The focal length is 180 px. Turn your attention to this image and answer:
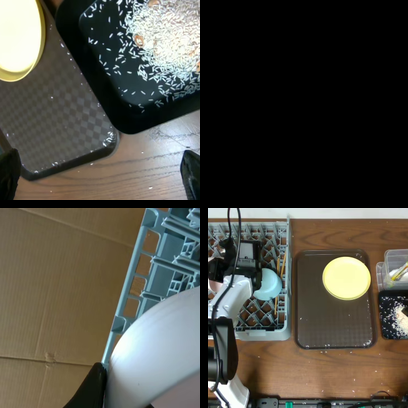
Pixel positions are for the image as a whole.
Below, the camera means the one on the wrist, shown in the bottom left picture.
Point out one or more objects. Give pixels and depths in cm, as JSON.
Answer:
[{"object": "rack", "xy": [130, 291], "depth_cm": 32.0}, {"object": "white bowl", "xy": [194, 341], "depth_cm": 6.1}]

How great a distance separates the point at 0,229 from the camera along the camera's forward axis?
412 millimetres

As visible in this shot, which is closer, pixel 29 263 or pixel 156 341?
pixel 156 341

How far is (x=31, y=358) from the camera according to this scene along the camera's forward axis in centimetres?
51.7

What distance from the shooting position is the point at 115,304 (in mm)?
533

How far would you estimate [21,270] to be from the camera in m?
0.447

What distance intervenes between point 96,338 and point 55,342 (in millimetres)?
120

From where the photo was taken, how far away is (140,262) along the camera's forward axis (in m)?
0.311

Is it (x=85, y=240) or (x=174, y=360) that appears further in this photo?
(x=85, y=240)

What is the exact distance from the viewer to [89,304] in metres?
0.514

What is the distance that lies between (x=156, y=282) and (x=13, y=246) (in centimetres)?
33.7

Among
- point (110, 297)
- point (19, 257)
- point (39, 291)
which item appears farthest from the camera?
point (110, 297)

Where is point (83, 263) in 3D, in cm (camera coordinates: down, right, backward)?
(-11.6, -4.4, -47.9)

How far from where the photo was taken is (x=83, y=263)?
47.8cm

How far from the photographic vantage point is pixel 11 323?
0.477 m

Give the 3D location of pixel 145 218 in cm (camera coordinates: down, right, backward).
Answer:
(-15.0, 7.6, -29.7)

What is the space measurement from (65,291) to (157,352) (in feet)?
1.446

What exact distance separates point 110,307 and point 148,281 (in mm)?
226
